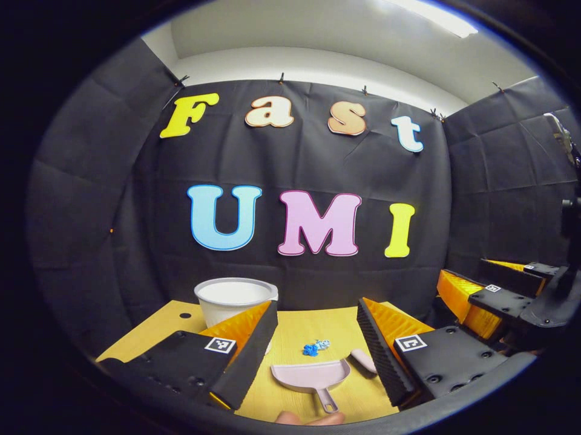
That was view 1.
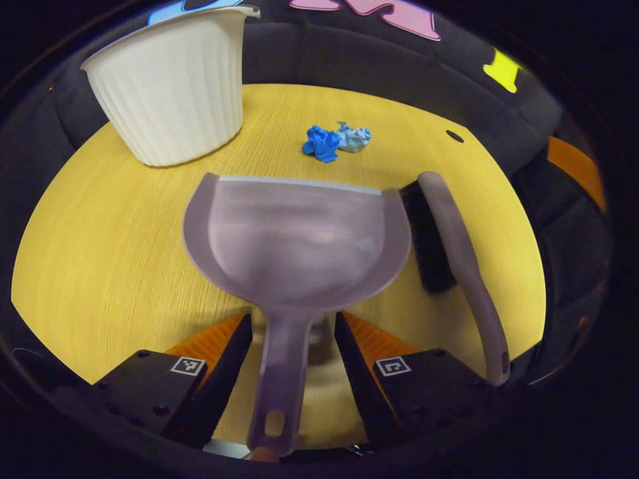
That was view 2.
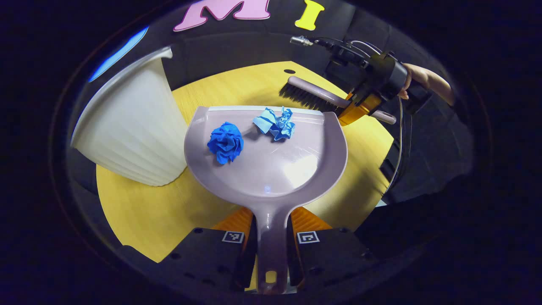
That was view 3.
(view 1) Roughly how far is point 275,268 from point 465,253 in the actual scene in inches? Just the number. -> 32.6
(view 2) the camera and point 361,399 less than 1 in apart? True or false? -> False
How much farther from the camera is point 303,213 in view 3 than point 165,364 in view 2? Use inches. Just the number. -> 2.0
